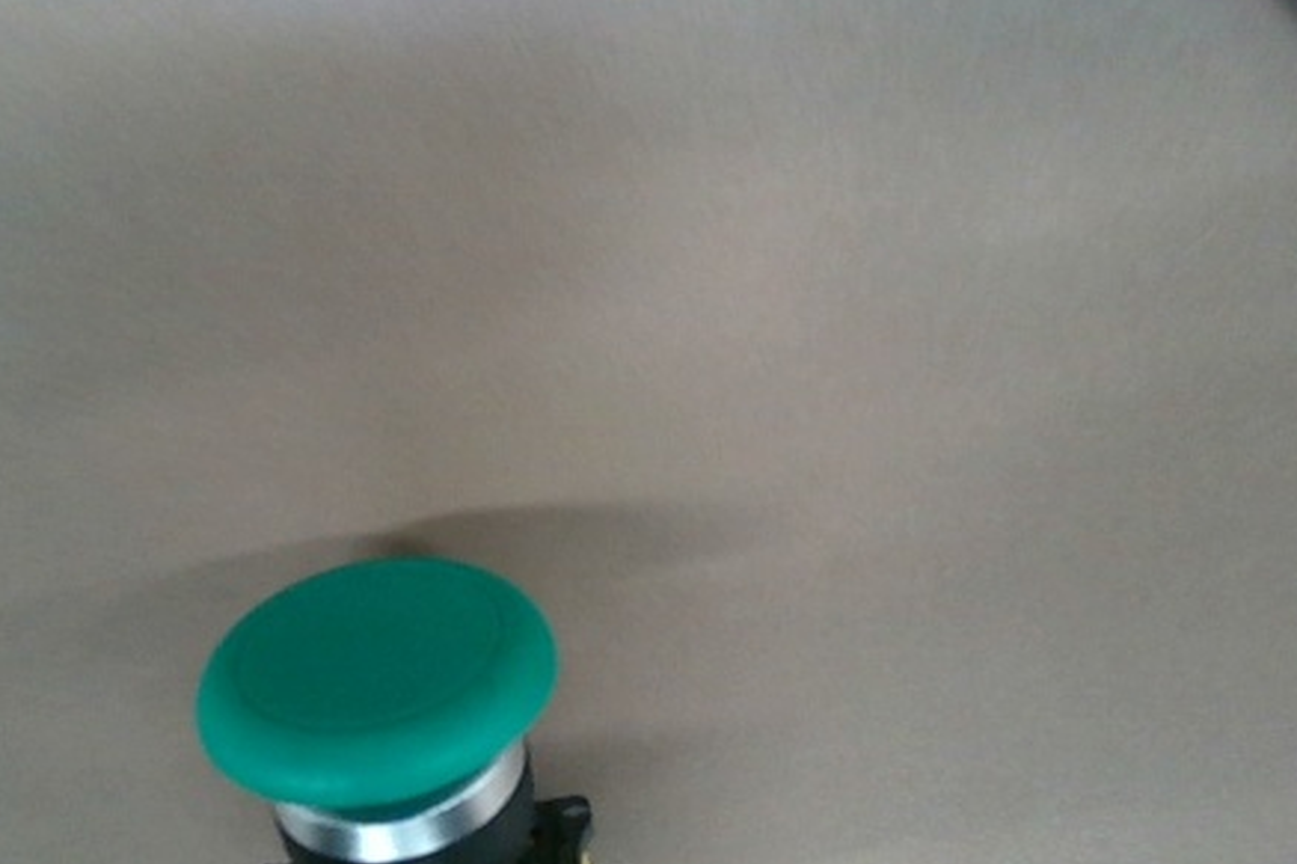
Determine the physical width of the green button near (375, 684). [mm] roughly 39 millimeters
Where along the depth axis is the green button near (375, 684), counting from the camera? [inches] roughly 4.8 inches
